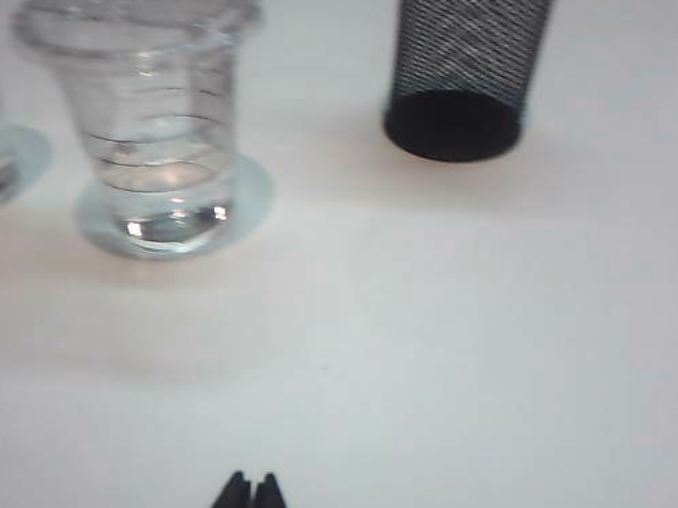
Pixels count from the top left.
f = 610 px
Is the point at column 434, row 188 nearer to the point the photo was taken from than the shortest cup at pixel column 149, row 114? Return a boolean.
False

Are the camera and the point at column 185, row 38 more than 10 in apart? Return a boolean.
False

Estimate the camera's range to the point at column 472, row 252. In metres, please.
Estimated at 0.298 m.

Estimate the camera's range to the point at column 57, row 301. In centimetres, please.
26.6 cm or so.

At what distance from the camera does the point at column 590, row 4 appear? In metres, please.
It's about 0.549 m away.

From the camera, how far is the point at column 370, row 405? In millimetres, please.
Roughly 230 mm.

